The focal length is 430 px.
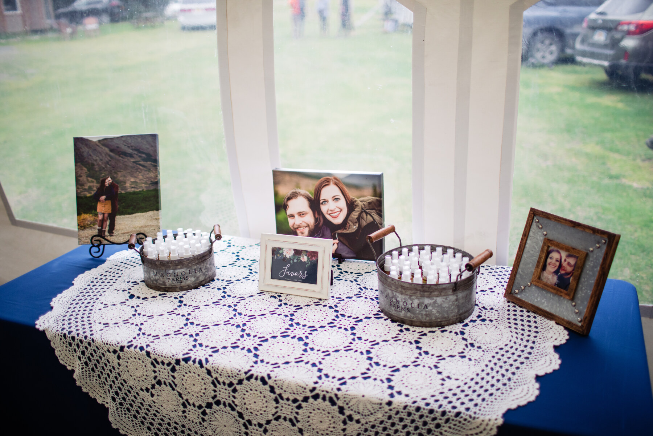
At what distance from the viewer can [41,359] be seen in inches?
53.3

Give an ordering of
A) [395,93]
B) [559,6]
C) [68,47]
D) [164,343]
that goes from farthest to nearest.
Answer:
[68,47] → [395,93] → [559,6] → [164,343]

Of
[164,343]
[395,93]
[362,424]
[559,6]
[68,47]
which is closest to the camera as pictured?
[362,424]

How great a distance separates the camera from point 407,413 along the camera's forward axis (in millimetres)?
1004

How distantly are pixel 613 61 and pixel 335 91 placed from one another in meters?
1.04

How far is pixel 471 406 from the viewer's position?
980 millimetres

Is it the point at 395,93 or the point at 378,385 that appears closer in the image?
the point at 378,385

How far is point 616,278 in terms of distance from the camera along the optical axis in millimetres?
1706

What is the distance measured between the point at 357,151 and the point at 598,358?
4.20ft

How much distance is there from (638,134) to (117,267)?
201 centimetres

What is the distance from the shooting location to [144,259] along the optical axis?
1.47 metres

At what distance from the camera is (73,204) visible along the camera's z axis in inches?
108

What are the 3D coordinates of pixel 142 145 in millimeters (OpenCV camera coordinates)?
(-726, -285, 1712)

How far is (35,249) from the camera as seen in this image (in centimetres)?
282

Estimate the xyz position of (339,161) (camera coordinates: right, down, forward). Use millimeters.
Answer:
(64, -271, 2090)

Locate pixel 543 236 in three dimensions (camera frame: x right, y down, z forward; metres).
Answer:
(0.65, 0.05, 1.30)

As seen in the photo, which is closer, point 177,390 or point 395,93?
point 177,390

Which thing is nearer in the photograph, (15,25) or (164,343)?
(164,343)

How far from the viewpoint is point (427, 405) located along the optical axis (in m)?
0.99

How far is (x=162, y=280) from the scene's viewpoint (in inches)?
58.1

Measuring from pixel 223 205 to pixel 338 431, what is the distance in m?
1.54

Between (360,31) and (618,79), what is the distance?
942 millimetres

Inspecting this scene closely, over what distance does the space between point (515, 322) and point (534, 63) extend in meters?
0.93
